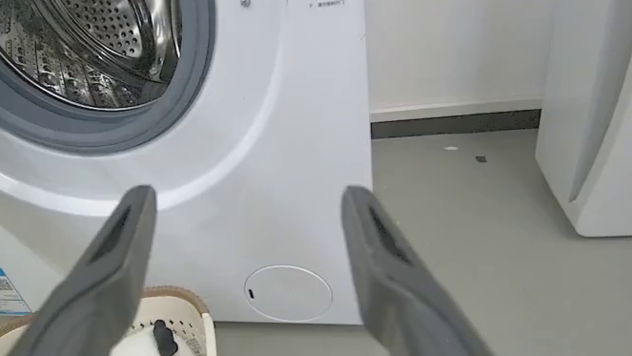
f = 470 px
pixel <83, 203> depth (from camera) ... 553mm
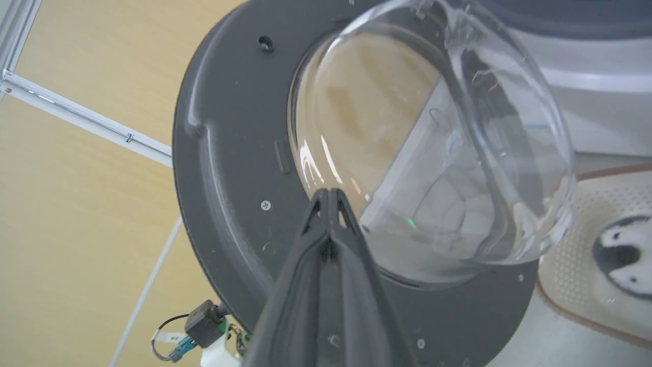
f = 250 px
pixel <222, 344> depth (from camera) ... 243mm
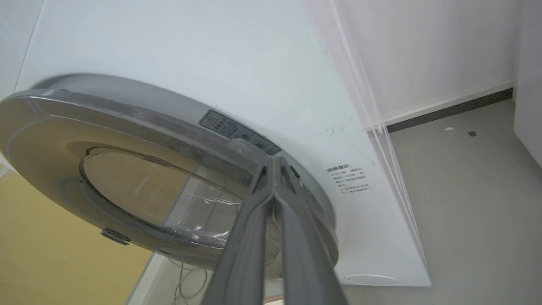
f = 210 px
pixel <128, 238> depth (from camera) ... 448mm
